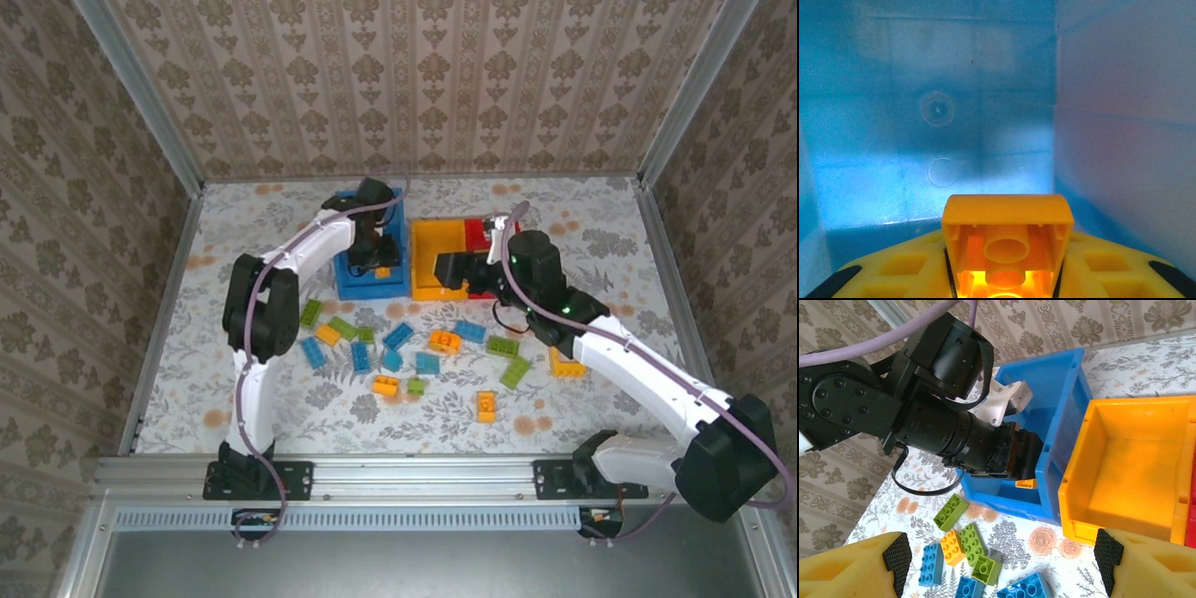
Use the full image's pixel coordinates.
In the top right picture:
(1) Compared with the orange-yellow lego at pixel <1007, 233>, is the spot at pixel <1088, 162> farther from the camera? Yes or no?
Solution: Yes.
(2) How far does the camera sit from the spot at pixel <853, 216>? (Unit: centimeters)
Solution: 12.4cm.
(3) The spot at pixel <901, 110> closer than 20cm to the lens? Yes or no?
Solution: Yes.
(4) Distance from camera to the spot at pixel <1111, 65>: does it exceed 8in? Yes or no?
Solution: No.
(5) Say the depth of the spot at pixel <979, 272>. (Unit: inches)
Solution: 3.2in.
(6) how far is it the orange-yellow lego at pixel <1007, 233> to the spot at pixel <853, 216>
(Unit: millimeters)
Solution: 97mm.
